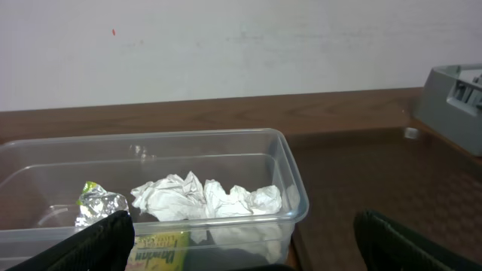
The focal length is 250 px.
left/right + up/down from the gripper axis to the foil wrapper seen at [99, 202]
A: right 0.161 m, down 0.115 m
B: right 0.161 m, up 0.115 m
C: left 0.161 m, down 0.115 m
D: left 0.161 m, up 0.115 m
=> C: left 0.161 m, down 0.115 m
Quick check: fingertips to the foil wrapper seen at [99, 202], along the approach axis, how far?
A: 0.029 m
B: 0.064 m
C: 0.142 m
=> C: 0.142 m
